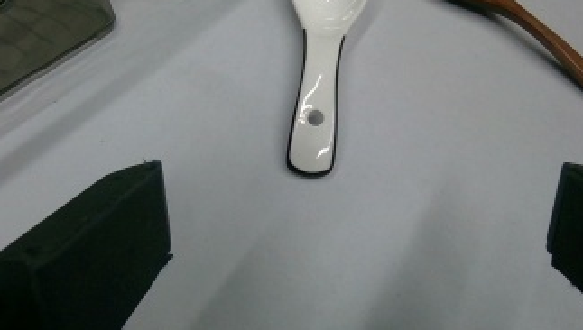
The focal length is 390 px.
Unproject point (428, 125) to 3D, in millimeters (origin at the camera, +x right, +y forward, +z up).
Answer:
(58, 159, 17)

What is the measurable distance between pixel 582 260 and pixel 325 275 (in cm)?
7.1

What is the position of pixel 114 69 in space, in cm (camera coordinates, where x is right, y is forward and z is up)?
(-7.3, 16.7, 4.0)

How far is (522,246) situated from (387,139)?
0.06 m

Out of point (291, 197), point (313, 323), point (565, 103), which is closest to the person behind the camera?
point (313, 323)

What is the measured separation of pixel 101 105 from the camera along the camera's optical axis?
15.6cm

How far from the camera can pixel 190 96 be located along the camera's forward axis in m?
0.16

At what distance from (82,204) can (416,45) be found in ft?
0.54

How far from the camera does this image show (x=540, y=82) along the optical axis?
178mm

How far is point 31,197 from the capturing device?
5.27 inches

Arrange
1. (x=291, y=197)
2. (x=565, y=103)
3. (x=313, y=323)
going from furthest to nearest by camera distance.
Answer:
(x=565, y=103)
(x=291, y=197)
(x=313, y=323)

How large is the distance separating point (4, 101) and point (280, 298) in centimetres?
12.8

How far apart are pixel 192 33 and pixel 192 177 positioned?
7.8 cm

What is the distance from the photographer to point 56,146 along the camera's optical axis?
0.14 metres

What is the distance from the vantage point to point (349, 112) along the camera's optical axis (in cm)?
16.1

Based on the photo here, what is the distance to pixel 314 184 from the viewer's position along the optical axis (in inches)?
5.57

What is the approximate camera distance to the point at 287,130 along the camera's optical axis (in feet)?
0.51

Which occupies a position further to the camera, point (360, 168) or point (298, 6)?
point (298, 6)

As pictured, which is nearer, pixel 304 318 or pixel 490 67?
pixel 304 318

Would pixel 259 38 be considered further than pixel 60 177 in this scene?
Yes

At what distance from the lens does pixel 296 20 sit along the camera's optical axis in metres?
0.19

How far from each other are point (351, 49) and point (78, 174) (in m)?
0.12

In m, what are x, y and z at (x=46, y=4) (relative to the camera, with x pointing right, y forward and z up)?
(-0.090, 0.149, 0.059)
